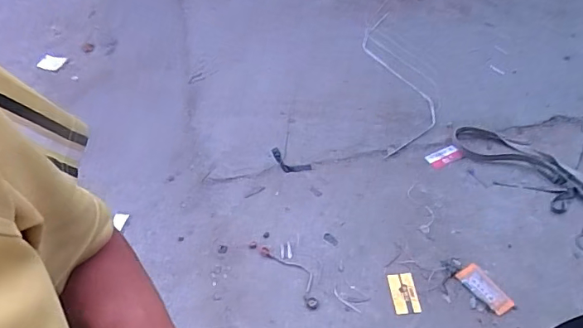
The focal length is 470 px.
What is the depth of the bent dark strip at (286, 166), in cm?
121.4
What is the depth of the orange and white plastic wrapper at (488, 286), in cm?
93.3
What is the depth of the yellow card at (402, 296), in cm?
94.8
